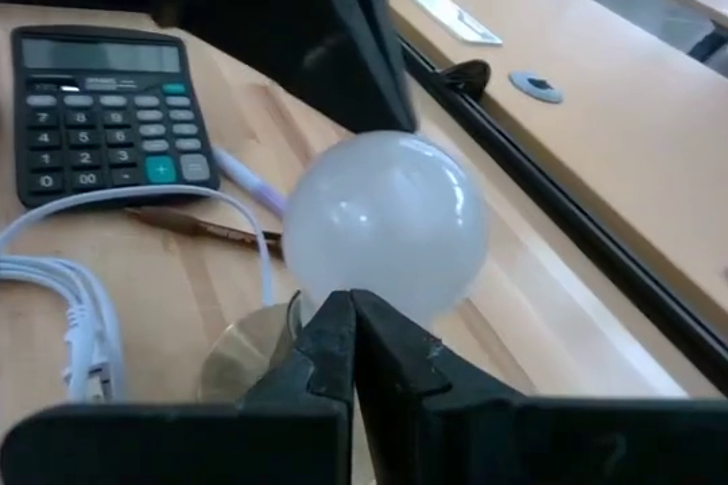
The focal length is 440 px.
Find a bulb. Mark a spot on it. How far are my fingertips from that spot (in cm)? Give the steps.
Where the fingertips would meet: pixel (355, 317), depth ≈ 10.9 cm
Bulb: pixel (387, 222), depth ≈ 12.3 cm
Forward = object depth − fingertip depth = 12.3 − 10.9 = 1.4 cm
Right of the fingertips ≈ 1.0 cm
Down from the fingertips ≈ -2.4 cm
Distance = √(forward² + right² + down²) = √(1.4² + 1.0² + (-2.4)²) = 3.0 cm
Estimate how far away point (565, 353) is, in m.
0.283
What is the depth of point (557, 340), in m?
0.289
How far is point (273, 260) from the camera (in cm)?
27.6
